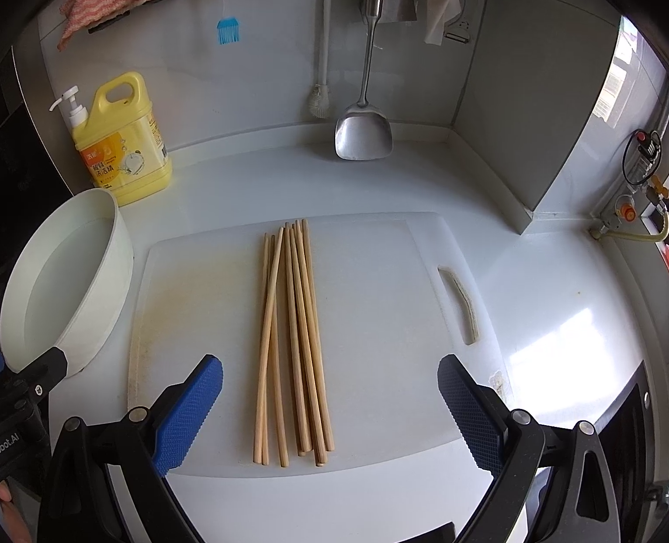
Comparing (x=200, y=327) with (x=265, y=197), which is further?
(x=265, y=197)

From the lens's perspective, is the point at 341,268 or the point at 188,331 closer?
the point at 188,331

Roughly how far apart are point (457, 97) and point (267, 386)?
0.580 m

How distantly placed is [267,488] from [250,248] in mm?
246

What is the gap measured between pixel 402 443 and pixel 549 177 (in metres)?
0.401

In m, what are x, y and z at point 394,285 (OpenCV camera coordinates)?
(0.063, 0.014, 0.276)

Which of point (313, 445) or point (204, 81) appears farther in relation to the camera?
point (204, 81)

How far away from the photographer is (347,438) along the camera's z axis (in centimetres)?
19.2

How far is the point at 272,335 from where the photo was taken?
234 millimetres

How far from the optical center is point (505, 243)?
0.343 metres

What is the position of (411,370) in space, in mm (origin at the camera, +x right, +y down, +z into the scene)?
(71, 90, 227)

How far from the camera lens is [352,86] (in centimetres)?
37.6

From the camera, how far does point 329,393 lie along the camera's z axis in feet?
0.699

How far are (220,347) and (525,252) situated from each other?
1.393ft

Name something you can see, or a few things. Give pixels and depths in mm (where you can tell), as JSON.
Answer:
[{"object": "cutting board", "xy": [395, 341], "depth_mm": 243}, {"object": "white counter", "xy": [547, 297], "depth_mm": 292}, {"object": "metal spatula", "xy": [364, 127], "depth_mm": 373}, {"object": "white brush", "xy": [320, 96], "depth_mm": 373}, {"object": "small blue brush", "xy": [228, 31]}]

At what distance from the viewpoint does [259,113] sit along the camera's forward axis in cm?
38.8

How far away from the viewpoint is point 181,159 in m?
0.398

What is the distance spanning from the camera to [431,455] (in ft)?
0.603
